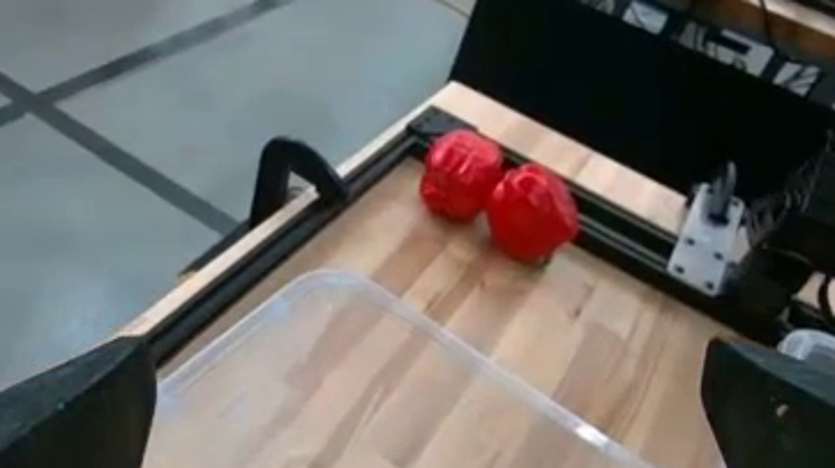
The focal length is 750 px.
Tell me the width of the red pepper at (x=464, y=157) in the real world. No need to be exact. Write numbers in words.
Sixty-eight millimetres
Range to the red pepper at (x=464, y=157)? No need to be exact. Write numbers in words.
Seven hundred fourteen millimetres
